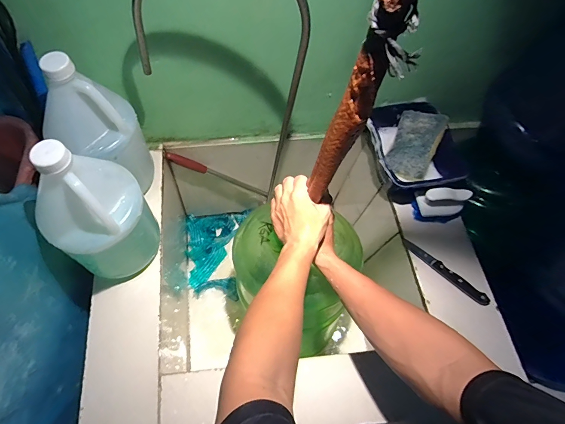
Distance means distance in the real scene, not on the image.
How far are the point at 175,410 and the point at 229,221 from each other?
2.000 feet

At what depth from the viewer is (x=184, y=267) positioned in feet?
3.209

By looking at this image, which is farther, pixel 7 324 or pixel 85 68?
pixel 85 68

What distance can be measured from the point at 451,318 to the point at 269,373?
0.503 meters

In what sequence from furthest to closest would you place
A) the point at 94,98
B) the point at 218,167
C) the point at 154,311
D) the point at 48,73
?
the point at 218,167 > the point at 154,311 > the point at 94,98 > the point at 48,73

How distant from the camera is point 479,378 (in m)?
0.366

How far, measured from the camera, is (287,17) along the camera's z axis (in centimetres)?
52.3

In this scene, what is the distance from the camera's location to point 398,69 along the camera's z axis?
12.20 inches

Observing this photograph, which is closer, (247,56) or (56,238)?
(56,238)

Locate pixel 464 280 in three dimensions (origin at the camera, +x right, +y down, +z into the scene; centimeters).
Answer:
(34.2, 13.0, 67.3)

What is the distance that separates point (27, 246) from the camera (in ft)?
1.438

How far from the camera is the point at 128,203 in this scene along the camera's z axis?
1.544ft

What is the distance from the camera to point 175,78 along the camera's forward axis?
0.596m

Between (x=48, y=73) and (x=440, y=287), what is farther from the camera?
(x=440, y=287)

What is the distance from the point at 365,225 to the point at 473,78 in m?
0.475

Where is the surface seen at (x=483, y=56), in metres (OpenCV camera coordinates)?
(0.449, -0.351, 0.807)

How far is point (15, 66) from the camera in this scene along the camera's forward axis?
0.491 m

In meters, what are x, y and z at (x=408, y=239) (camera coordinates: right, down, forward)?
(0.253, 0.057, 0.711)

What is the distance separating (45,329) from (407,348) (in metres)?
0.515

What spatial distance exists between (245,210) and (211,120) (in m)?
0.408

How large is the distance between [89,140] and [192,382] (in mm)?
427

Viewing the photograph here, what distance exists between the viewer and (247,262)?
0.623m

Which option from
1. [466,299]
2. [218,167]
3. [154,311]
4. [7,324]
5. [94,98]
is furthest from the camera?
[218,167]
